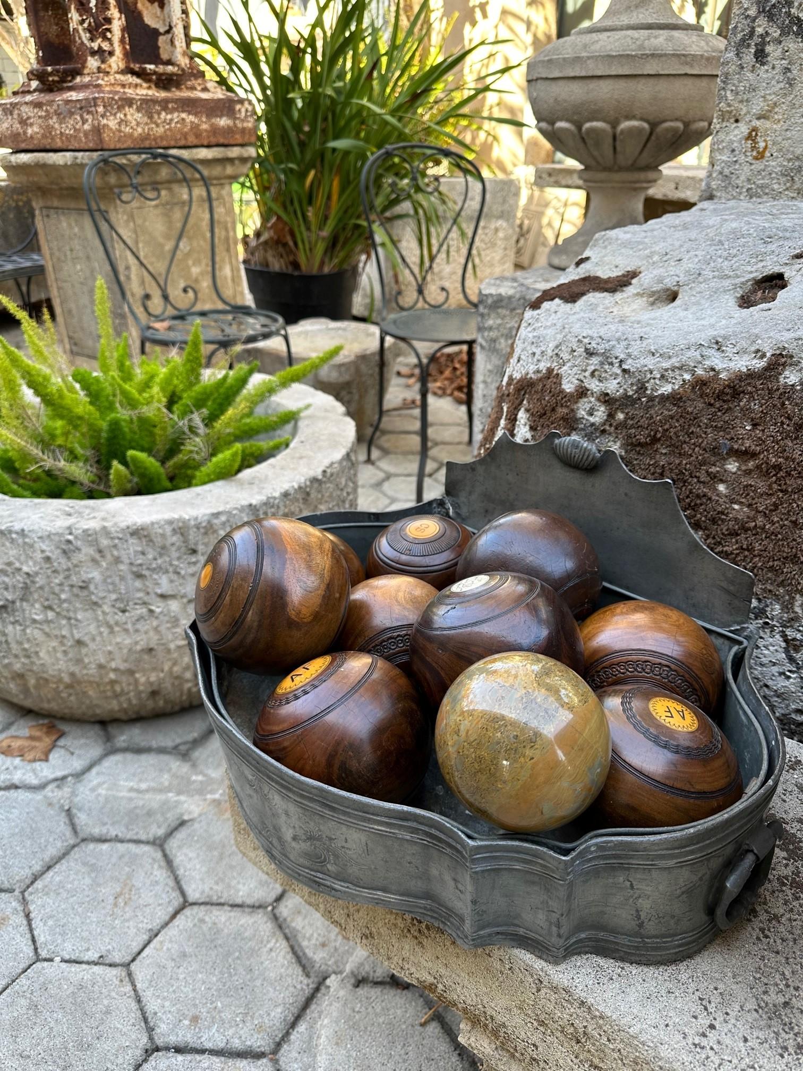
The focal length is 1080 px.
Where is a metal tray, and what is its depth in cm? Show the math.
Location: (573, 857)
Endpoints: (355, 900), (749, 587)
Apparent size = √((749 − 355)² + (900 − 587)²) = 503 px
Real size ≈ 37.7 cm
Distance from the camera = focal length × real size ÷ apparent size = 1080 × 37.7 ÷ 503 = 80.9 cm
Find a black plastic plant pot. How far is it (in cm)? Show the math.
Location: (303, 292)
Endpoints: (248, 288), (353, 296)
Apparent size = √((353 − 248)² + (296 − 288)²) = 105 px
Real size ≈ 27.5 cm
Distance from the camera = focal length × real size ÷ apparent size = 1080 × 27.5 ÷ 105 = 282.9 cm
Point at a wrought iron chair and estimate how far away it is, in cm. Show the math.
Location: (389, 241)
Endpoints: (415, 142), (421, 498)
Apparent size = √((421 − 415)² + (498 − 142)²) = 356 px
Real size ≈ 83.8 cm
Distance from the camera = focal length × real size ÷ apparent size = 1080 × 83.8 ÷ 356 = 254.2 cm
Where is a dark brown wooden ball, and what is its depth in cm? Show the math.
Location: (348, 726)
Endpoints: (269, 696), (427, 754)
Apparent size = √((427 − 269)² + (754 − 696)²) = 168 px
Real size ≈ 13.1 cm
Distance from the camera = focal length × real size ÷ apparent size = 1080 × 13.1 ÷ 168 = 84.2 cm
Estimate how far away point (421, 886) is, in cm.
81.0
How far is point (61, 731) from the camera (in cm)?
140.9
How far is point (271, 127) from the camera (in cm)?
257.0
